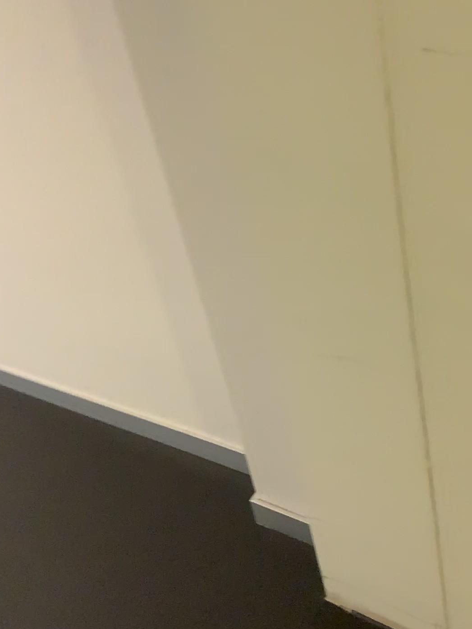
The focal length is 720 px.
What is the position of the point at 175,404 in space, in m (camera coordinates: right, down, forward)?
(-0.17, 0.25, 2.01)

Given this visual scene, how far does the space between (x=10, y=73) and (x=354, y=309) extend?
106 centimetres

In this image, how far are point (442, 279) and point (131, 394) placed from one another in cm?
135

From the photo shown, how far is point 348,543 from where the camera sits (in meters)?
1.42

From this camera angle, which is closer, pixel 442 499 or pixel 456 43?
pixel 456 43

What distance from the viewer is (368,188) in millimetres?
933

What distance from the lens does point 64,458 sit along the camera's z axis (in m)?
2.20

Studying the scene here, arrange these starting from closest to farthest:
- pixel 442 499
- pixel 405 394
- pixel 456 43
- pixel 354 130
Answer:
pixel 456 43
pixel 354 130
pixel 405 394
pixel 442 499

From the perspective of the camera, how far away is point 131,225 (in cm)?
169

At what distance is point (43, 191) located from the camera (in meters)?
1.84

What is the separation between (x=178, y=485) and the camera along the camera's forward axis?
6.54ft

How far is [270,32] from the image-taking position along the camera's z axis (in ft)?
2.93

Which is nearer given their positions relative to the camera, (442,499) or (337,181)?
(337,181)

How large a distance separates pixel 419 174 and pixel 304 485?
74 cm

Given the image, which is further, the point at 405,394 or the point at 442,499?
the point at 442,499

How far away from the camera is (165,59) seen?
1.19 meters

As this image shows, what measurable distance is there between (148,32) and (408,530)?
0.96 m

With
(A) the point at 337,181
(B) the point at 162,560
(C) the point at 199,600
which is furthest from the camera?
(B) the point at 162,560

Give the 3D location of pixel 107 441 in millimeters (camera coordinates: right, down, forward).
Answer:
(-389, 388, 2220)

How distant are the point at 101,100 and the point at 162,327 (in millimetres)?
586

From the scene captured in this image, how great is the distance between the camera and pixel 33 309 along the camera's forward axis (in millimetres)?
2208

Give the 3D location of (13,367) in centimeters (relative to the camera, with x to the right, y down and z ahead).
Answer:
(-76, 18, 251)

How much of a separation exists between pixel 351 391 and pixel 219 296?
38 centimetres
